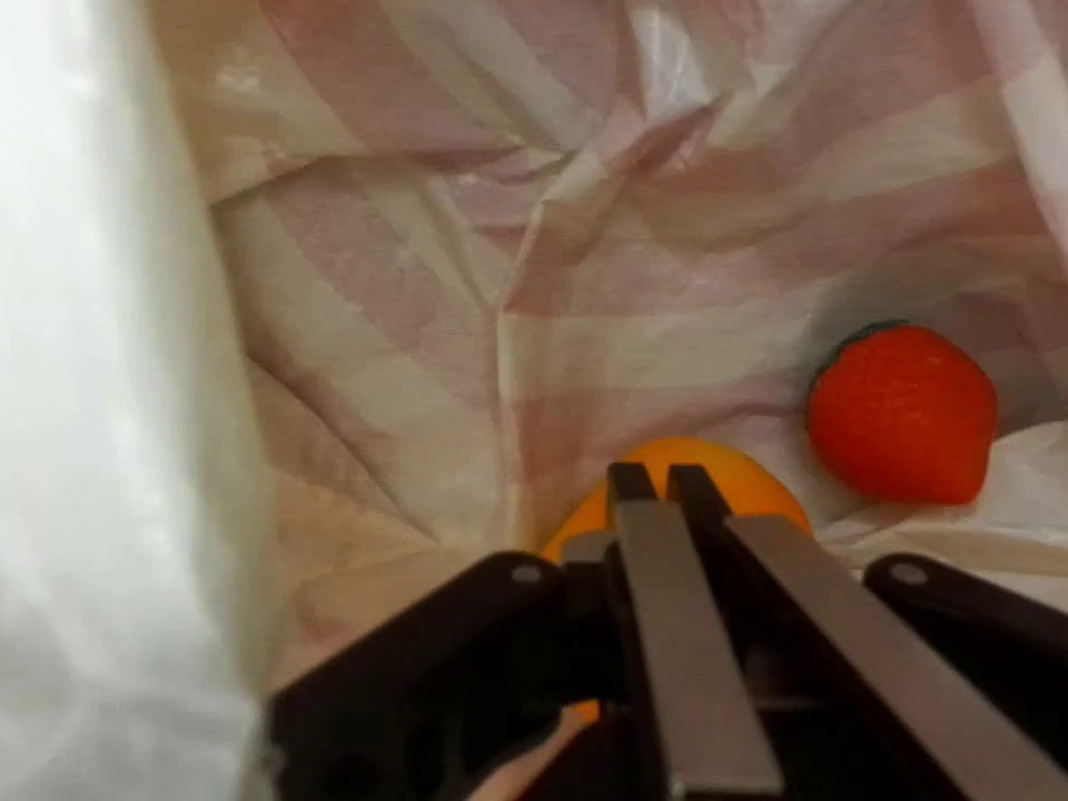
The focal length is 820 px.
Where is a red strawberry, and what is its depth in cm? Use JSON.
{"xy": [901, 415], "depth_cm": 20.0}
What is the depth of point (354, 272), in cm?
21.8
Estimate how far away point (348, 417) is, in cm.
23.5
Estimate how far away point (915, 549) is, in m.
0.232
